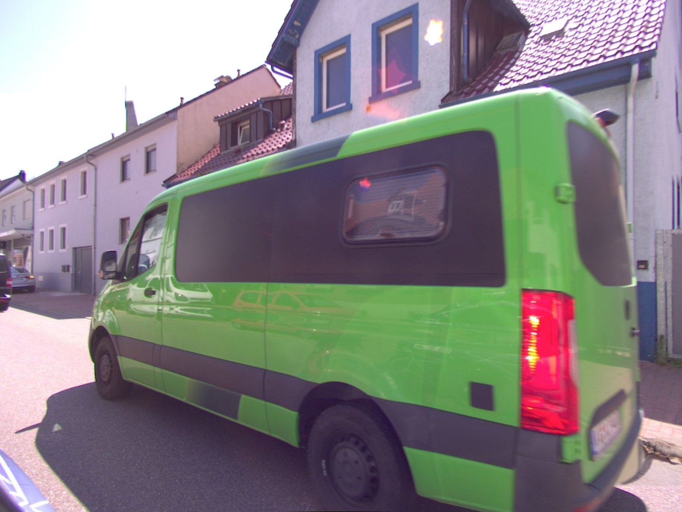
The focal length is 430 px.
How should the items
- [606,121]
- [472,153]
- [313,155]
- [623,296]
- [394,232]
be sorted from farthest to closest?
[313,155]
[394,232]
[472,153]
[606,121]
[623,296]

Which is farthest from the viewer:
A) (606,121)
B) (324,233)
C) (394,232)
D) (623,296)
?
(324,233)

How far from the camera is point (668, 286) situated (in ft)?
4.80

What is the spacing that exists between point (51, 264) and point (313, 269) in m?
28.7

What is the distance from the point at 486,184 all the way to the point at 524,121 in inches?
12.7

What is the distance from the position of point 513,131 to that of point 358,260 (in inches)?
39.7

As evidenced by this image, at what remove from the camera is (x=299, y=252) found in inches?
107

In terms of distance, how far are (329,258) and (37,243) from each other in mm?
31963

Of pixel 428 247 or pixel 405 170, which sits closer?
pixel 428 247

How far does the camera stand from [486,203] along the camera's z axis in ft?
6.66

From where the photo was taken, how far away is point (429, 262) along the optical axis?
2.10m

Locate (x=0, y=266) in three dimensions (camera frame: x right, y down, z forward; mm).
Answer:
(-11007, 322, 13796)

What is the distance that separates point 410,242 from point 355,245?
360 millimetres

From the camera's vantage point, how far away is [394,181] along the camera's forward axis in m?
2.32

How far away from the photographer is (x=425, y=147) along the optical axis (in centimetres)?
218

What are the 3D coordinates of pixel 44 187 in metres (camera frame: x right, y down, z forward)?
(-18.85, -4.24, 27.07)

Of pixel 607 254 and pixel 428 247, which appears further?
pixel 428 247

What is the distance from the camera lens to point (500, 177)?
2.01 metres

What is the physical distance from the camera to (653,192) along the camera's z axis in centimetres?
157

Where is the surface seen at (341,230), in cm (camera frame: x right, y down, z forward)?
(1, -15, 247)

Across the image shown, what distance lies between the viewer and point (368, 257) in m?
2.39

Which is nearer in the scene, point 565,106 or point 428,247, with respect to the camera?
point 565,106

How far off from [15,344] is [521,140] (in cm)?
972
